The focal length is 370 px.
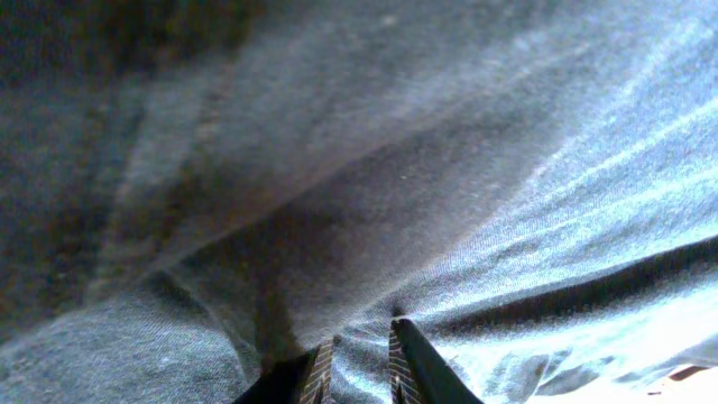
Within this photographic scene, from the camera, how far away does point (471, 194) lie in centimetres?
9.6

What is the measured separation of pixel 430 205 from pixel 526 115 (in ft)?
0.104

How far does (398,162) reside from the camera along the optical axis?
0.088 meters

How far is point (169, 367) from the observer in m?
0.093

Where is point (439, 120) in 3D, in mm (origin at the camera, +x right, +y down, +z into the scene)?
(18, -18, 81)

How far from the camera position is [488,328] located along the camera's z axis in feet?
0.457

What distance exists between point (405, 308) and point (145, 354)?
0.231 feet

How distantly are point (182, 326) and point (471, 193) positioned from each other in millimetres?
81

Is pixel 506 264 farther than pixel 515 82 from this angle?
Yes

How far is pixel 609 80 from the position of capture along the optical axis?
0.086 meters

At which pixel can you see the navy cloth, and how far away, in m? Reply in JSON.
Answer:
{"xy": [449, 168], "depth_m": 0.091}

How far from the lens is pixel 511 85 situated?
8.0 cm

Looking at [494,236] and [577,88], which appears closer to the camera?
[577,88]

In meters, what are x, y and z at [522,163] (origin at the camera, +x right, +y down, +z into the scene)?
(0.041, -0.010, 0.093)

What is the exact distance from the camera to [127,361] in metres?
0.089

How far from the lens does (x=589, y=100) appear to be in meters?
0.088

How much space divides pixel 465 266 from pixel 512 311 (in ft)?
0.154

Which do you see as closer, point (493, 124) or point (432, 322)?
point (493, 124)
